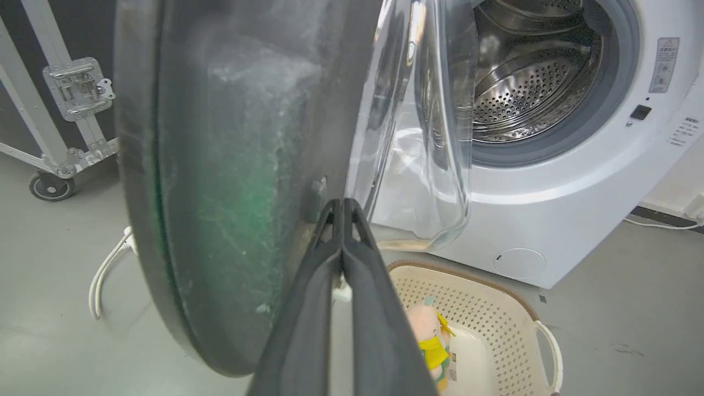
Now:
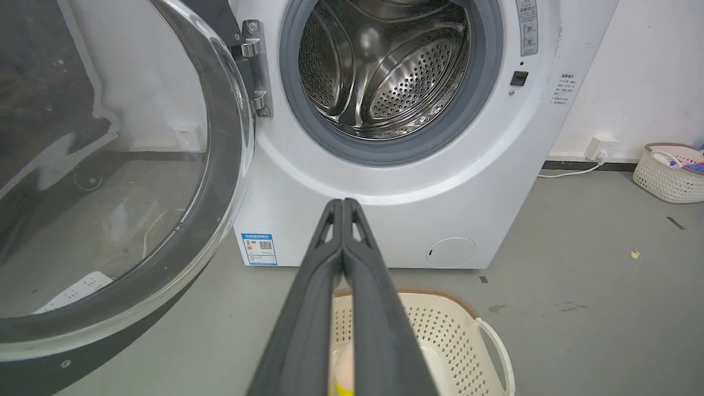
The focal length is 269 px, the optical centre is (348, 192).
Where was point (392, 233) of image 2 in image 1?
[469, 229]
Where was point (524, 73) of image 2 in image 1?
[647, 109]
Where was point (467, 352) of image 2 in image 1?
[517, 349]
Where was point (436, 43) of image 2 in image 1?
[554, 61]
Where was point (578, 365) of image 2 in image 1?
out of view
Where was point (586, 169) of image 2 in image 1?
[681, 226]
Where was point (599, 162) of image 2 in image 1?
[698, 222]
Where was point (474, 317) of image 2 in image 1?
[534, 319]
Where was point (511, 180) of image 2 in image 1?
[604, 207]
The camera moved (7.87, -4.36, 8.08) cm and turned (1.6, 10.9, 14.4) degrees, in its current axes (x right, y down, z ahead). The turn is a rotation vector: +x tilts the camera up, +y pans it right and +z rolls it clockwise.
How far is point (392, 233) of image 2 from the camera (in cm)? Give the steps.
Same point in image 1: (469, 229)
Lens distortion: small
Without the rotation = (469, 229) rotated by (-1.6, -10.9, -14.4) degrees = (418, 211)
Shift in x = 418 - 392 = 26 px
Pixels from centre = 418 - 348 = 70 px
Depth = (focal length * move right - pixels from centre * move ahead) / shift = (269 * 7.87 - 70 * 8.08) / 26 = (2117.03 - 565.6) / 26 = 1551.43 / 26 = 59.7 cm
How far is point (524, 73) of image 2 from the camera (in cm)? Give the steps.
Same point in image 1: (647, 109)
Lens distortion: too large to triangulate
Depth: about 40.8 cm
